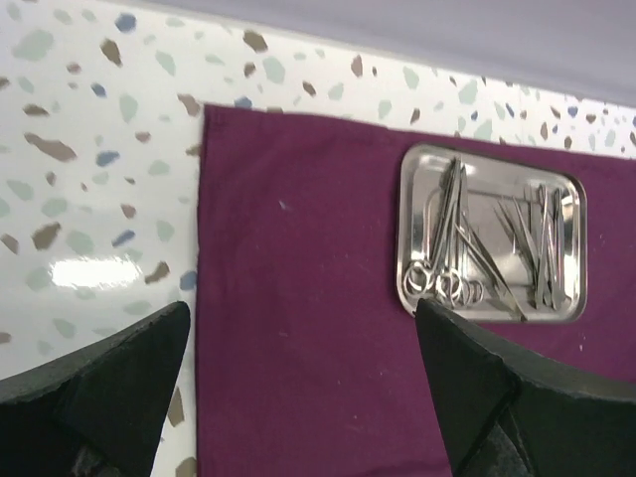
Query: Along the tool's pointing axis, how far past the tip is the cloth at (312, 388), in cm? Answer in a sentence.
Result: The cloth at (312, 388) lies ahead of the gripper tips, along the gripper axis, by 3.9 centimeters.
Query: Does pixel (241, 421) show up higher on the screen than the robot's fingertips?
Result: No.
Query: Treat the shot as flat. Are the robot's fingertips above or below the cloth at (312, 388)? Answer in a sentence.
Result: In the shot, the robot's fingertips are above the cloth at (312, 388).
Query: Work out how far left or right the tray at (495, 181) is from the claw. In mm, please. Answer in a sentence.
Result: Measured sideways from the fingers, the position of the tray at (495, 181) is 188 millimeters to the right.
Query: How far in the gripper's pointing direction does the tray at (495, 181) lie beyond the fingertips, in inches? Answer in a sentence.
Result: Along the gripper's pointing direction, the tray at (495, 181) lies ahead of the fingertips by 9.2 inches.
